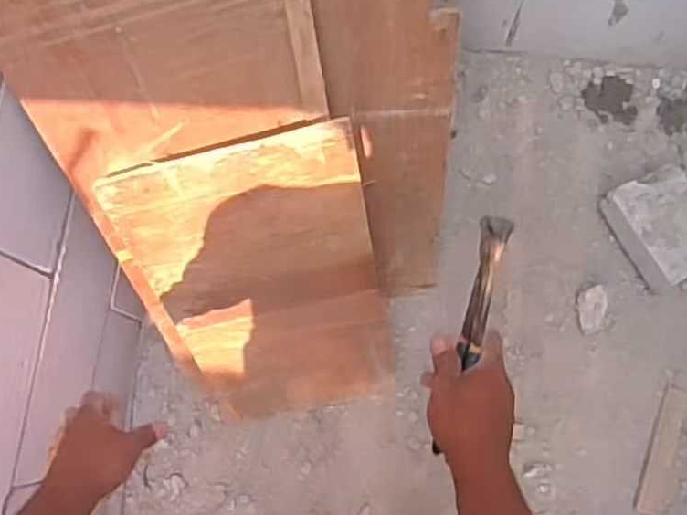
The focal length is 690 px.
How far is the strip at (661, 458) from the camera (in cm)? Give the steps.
Opposite edges: (678, 387), (646, 514)
Actual size ≈ 24.5 cm
Size in the image = sqrt((678 - 646)^2 + (514 - 387)^2) = 131 px
Distance from the camera = focal length * actual size / size in the image = 690 * 24.5 / 131 = 129.0 cm
